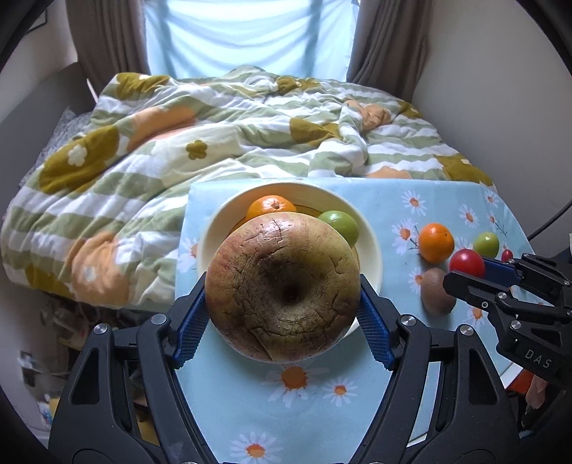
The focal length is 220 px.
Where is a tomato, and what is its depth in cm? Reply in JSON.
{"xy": [467, 261], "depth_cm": 11.3}
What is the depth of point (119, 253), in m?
0.420
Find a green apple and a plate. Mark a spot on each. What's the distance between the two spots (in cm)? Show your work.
Green apple: pixel (346, 226), depth: about 22.5 cm
Plate: pixel (316, 198), depth: about 28.3 cm
Offset across the image: about 4.1 cm
Depth offset = 28.3 - 22.5 = 5.8 cm
Total distance = sqrt(offset across the image^2 + depth offset^2) = sqrt(4.1^2 + 5.8^2) = 7.1 cm
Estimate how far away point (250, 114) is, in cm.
72.1
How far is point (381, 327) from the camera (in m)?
0.071
